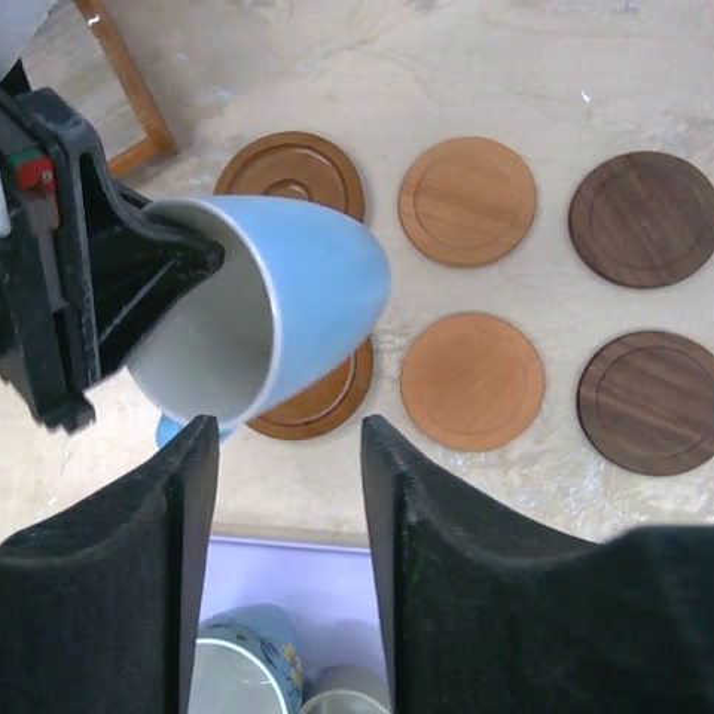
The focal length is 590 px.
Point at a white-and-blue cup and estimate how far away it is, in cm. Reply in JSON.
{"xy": [295, 298], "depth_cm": 19.1}
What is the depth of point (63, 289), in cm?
16.0
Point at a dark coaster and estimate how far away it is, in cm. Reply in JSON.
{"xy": [656, 394], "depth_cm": 36.1}
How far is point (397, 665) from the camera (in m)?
0.107
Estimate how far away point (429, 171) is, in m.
0.401
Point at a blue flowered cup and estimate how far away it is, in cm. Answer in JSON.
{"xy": [259, 632], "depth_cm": 31.7}
